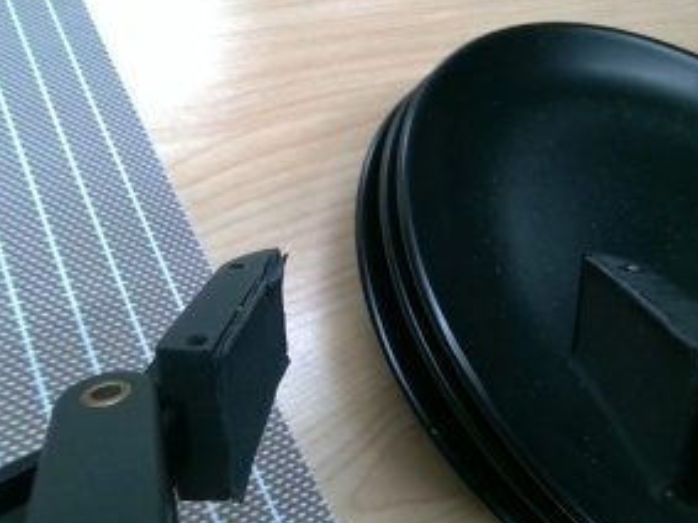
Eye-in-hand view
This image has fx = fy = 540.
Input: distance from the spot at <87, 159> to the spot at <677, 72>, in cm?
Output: Measured in 3D, the distance from the spot at <87, 159> to the spot at <677, 72> is 22.5 centimetres.
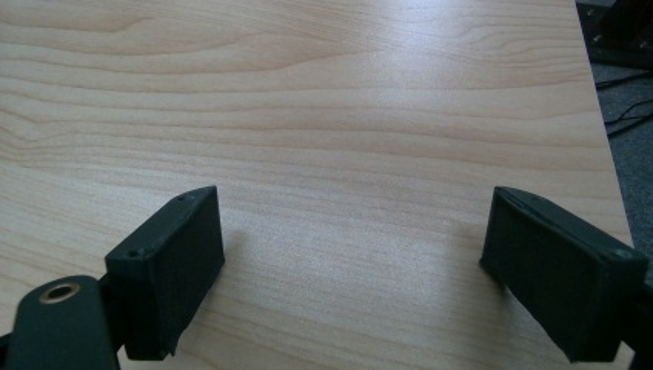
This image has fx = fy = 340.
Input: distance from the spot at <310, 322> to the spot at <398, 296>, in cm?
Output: Measured in 3D, the distance from the spot at <310, 322> to the spot at <398, 296> is 2.6 centimetres.
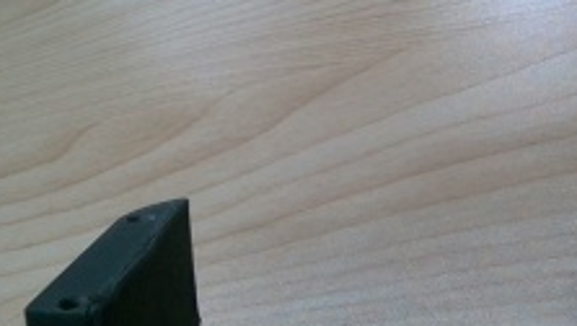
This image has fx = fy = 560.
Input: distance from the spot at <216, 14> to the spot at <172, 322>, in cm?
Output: Measured in 3D, the distance from the spot at <216, 14> to the spot at <172, 322> is 14.8 centimetres.
